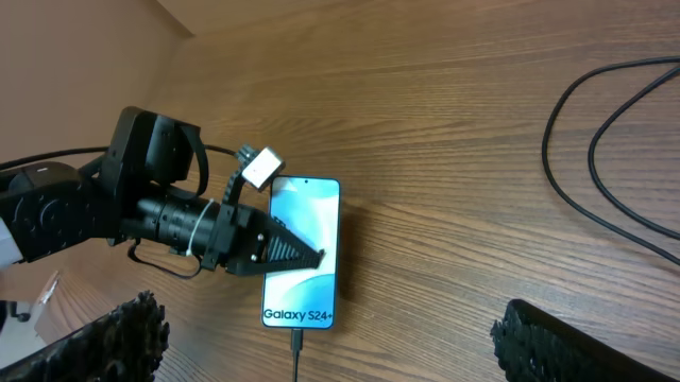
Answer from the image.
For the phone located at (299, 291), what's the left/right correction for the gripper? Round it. Left by 4 centimetres.
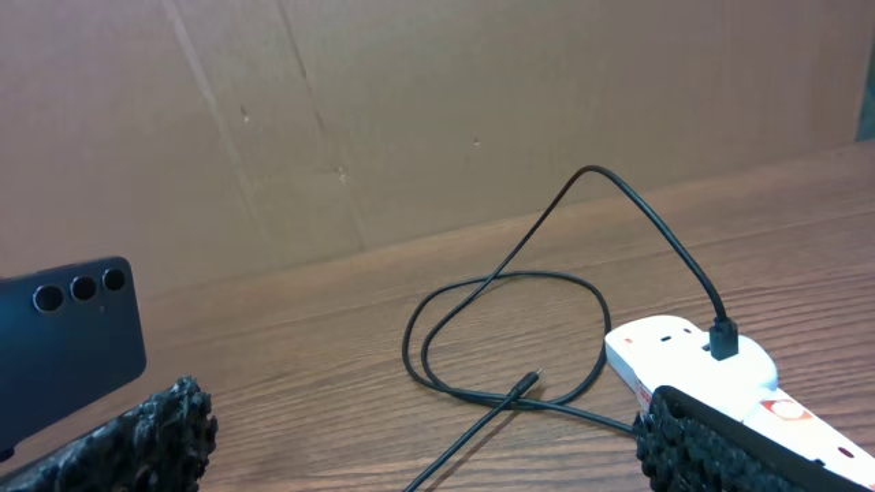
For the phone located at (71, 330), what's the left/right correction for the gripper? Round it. Left by 19 centimetres.
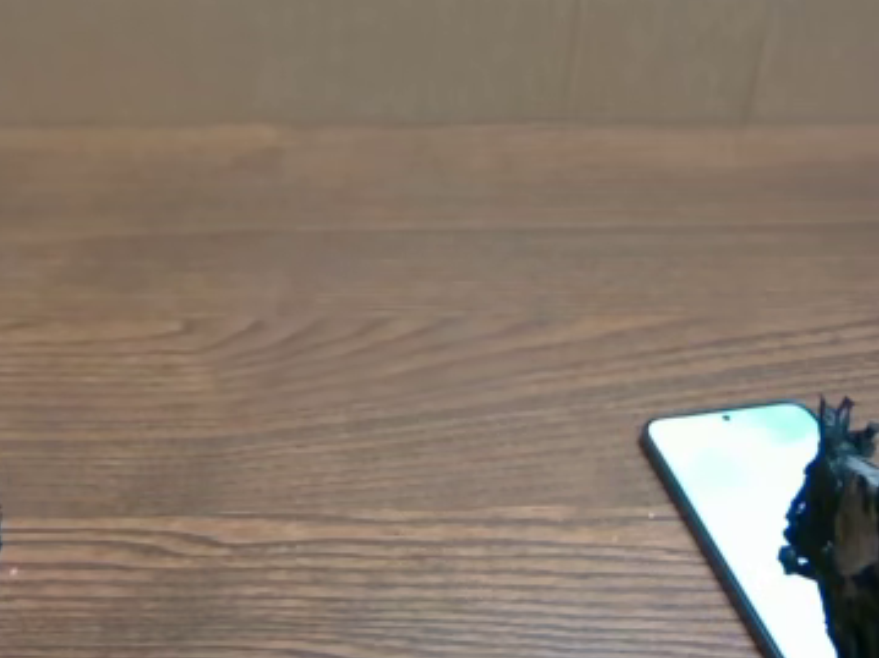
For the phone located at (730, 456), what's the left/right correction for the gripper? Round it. Right by 14 centimetres.
